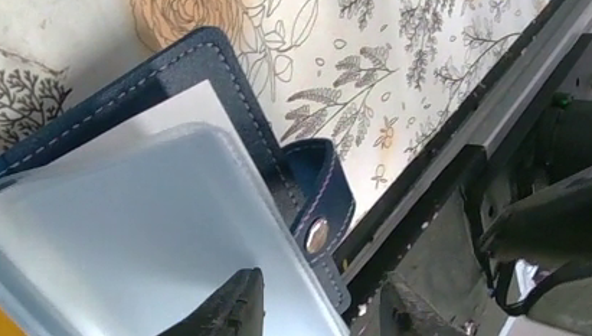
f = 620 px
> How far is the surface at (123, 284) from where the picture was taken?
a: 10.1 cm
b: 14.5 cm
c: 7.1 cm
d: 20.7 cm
b: 14.5 cm
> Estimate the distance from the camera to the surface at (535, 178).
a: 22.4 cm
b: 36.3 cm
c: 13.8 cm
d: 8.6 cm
b: 36.3 cm
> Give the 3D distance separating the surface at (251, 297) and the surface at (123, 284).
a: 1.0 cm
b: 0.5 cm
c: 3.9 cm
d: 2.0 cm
c: 3.9 cm
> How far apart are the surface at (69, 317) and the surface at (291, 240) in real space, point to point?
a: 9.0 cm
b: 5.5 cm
b: 5.5 cm
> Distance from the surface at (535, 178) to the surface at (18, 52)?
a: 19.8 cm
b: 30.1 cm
b: 30.1 cm
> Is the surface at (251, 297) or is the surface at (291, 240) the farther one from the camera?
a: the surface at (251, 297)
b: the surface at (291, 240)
b: the surface at (291, 240)
